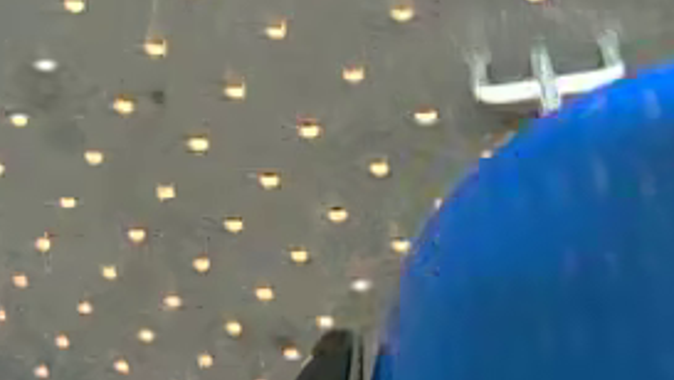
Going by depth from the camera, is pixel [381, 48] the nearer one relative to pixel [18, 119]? Yep.
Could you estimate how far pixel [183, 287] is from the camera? 23.0cm.
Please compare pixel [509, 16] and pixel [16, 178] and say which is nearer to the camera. Pixel [509, 16].
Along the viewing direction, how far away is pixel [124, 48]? 17.6cm.
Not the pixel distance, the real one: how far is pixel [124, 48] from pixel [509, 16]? 8.3cm.
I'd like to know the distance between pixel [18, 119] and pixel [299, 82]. 7.0cm.
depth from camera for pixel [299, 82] 17.6cm.
